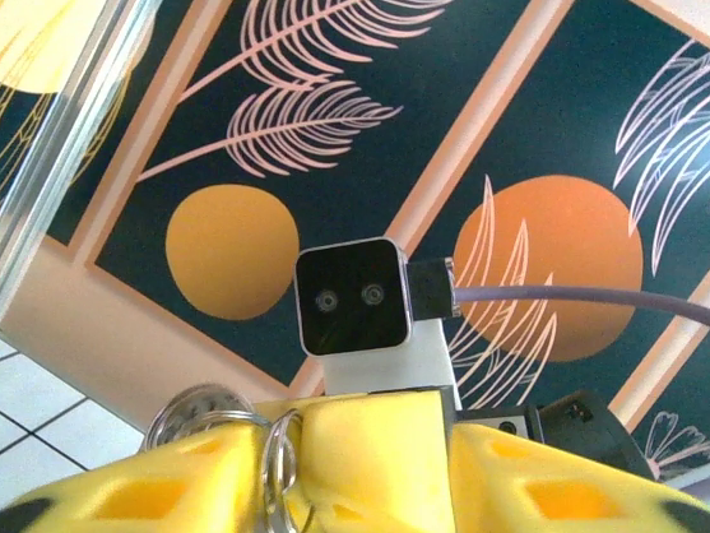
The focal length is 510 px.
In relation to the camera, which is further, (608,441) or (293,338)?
(293,338)

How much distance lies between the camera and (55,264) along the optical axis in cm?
67.1

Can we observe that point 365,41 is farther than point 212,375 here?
No

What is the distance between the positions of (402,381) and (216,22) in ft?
1.865

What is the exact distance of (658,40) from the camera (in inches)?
22.33

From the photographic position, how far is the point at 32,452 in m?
0.482

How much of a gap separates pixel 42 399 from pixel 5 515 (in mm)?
587

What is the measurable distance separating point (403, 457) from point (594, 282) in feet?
1.910

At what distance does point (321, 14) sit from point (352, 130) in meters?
0.141

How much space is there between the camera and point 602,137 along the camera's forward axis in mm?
587

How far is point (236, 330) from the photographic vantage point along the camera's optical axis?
661 millimetres

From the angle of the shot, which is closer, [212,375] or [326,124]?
[326,124]

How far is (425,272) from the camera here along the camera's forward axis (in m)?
0.197

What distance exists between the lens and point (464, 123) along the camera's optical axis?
59.9cm

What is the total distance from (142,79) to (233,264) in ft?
0.852

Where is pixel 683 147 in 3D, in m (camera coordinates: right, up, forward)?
(0.380, 0.138, 0.581)

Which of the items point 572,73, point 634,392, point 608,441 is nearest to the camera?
point 608,441

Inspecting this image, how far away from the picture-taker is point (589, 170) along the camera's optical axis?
594 millimetres

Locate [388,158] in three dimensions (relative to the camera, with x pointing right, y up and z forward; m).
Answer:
(0.040, 0.131, 0.613)

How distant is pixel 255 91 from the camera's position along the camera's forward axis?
0.617 metres

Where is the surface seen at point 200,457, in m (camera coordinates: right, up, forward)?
(-0.024, -0.029, 0.076)

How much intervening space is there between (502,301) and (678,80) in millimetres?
319

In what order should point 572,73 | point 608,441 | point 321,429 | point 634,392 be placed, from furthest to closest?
point 634,392, point 572,73, point 608,441, point 321,429
